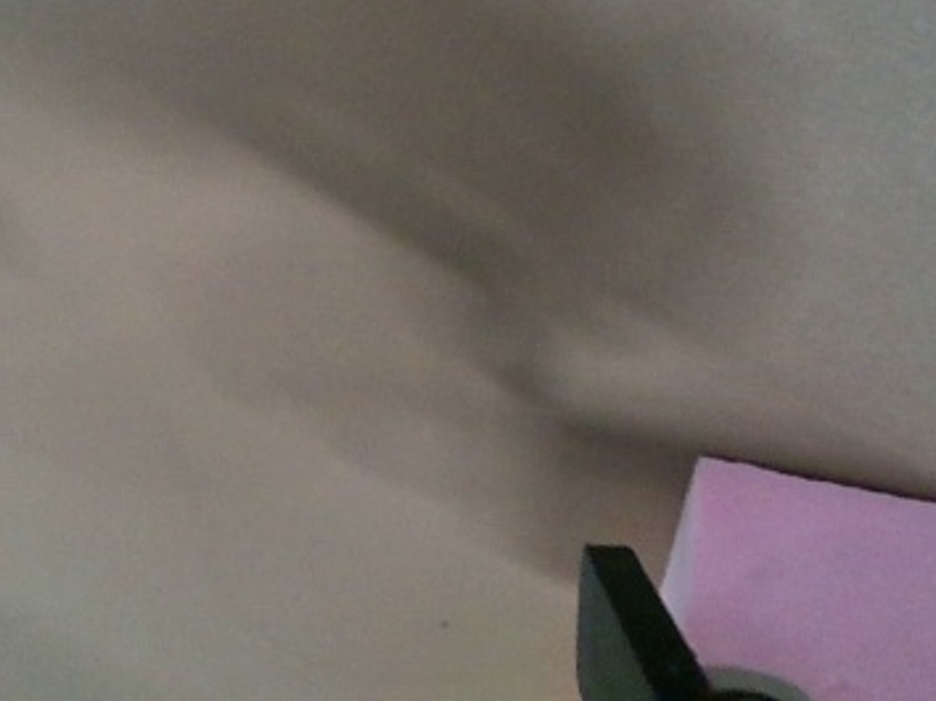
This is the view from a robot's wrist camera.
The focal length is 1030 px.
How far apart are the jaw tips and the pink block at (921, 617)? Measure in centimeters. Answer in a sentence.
From the fingertips, the distance to the pink block at (921, 617) comes to 9.5 centimeters.
